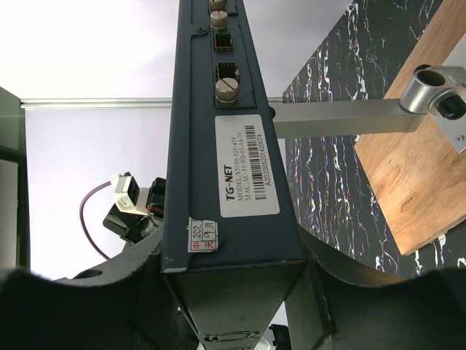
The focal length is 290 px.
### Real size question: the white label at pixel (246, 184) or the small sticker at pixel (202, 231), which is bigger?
white label

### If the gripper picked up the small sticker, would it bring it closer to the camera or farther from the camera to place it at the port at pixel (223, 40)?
farther

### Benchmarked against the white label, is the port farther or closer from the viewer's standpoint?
farther

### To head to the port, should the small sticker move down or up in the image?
up

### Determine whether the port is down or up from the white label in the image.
up

